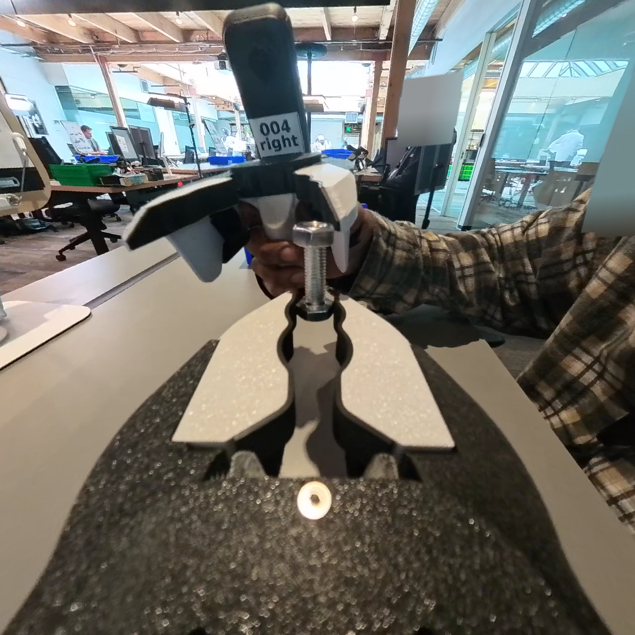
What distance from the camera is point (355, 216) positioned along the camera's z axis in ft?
0.423

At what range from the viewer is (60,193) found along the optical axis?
190.4 cm

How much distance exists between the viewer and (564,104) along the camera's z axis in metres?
2.886

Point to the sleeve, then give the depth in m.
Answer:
(481, 275), 0.346 m

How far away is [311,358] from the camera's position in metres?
0.322

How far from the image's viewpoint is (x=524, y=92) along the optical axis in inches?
127.22

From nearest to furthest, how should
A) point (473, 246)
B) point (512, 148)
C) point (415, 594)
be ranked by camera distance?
point (415, 594) < point (473, 246) < point (512, 148)

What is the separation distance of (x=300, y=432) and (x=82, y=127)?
651.2 centimetres

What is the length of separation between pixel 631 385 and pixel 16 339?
0.659 metres

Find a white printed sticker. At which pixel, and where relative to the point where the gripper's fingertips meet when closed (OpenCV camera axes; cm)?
(279,134), offset (-3.0, -13.5, 6.8)

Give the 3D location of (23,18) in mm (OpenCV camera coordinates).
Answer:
(-5042, -5145, 4577)

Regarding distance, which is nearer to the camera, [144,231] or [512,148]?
[144,231]

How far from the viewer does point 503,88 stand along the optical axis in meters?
3.140

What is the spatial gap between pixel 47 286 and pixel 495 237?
0.724 m

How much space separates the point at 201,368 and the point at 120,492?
0.035 metres

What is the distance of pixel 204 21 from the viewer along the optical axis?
475.0cm

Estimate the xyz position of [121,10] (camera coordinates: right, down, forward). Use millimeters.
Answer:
(-2516, -3953, 3426)

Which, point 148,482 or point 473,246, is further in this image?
point 473,246

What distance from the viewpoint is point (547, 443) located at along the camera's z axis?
0.761ft
